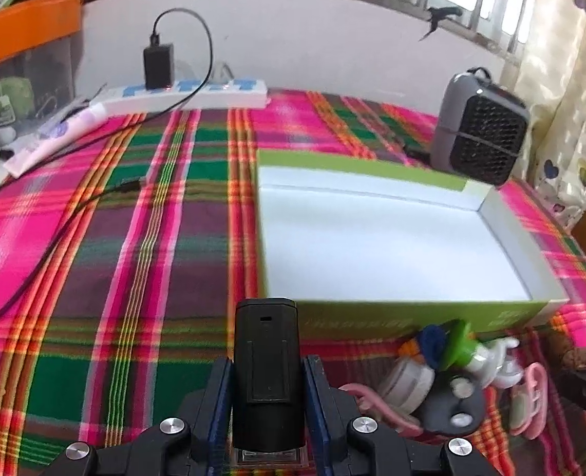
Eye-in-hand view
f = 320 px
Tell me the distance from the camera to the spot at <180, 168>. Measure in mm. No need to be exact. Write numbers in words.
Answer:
two hundred seventy millimetres
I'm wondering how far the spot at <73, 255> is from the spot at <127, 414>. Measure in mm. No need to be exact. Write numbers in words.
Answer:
one hundred twenty-two millimetres
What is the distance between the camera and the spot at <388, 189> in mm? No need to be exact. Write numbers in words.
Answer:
two hundred seventy-three millimetres
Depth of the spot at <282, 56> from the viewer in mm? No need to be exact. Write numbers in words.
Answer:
five hundred twenty-four millimetres
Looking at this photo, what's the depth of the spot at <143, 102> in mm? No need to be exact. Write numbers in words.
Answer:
three hundred sixty-eight millimetres
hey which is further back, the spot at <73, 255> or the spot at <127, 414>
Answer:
the spot at <73, 255>
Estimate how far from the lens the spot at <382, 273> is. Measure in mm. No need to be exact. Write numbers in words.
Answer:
two hundred eight millimetres
